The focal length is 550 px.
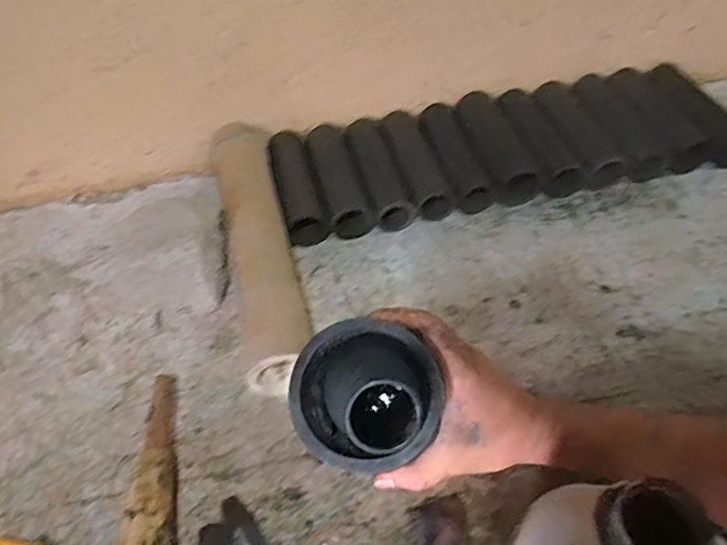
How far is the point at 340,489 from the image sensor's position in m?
0.484

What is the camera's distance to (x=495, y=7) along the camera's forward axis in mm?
690

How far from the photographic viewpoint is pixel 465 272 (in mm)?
645

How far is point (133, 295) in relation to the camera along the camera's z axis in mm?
613

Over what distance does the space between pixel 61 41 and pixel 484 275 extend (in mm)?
575

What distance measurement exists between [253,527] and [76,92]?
0.572 meters

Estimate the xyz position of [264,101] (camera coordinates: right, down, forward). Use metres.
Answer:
(-0.133, -0.231, 0.741)

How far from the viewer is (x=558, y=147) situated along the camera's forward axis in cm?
70.0

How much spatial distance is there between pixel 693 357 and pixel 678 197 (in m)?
0.241

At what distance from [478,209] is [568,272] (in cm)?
13.2

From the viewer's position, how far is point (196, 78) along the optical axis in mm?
699

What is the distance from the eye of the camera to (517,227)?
679mm

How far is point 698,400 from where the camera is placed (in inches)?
20.42

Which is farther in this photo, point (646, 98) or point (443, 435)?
point (646, 98)

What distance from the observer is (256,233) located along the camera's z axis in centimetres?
60.9

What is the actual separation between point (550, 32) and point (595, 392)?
47.2 centimetres

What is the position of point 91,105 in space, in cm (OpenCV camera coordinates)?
(-35.2, -21.6, 71.3)

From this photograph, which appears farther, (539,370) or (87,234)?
(87,234)

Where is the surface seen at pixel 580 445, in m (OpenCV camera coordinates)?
(0.153, 0.122, 0.387)

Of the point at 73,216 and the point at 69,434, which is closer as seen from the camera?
the point at 69,434

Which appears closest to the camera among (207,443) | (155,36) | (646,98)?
(207,443)

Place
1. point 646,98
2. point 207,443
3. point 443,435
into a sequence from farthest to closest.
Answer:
point 646,98 > point 207,443 > point 443,435
